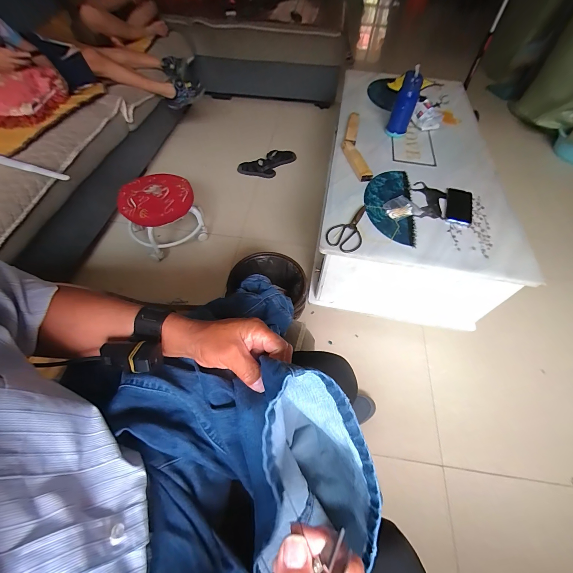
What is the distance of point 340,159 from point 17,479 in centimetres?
107.5

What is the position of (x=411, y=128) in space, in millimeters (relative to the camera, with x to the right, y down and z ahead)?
(528, -666, 1155)

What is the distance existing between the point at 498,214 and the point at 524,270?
24.0 centimetres

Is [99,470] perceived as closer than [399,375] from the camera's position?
Yes

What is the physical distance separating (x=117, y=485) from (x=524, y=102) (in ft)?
9.758

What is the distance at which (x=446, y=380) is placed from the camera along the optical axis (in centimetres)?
98.5

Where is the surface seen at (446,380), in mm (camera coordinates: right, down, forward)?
(572, 338, 984)

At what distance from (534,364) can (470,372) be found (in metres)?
0.268

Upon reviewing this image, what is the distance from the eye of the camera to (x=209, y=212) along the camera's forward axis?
1.751 metres

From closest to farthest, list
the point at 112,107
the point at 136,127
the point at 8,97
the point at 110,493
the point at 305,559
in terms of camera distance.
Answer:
1. the point at 305,559
2. the point at 110,493
3. the point at 8,97
4. the point at 112,107
5. the point at 136,127

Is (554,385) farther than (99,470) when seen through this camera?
Yes

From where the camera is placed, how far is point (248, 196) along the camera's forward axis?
5.612ft

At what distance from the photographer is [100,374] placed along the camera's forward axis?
1.250ft

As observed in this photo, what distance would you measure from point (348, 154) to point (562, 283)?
3.757 feet

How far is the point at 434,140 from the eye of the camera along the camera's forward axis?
1112mm

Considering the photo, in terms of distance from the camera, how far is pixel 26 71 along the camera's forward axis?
1048mm

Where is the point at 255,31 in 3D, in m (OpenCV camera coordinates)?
(-0.183, -1.511, 1.626)

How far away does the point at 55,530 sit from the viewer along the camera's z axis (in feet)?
0.691

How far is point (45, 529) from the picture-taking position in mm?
208

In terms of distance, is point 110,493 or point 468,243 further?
point 468,243

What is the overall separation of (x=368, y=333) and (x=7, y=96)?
1.546 meters

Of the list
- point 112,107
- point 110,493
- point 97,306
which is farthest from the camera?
point 112,107

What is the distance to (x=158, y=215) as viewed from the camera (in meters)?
1.041
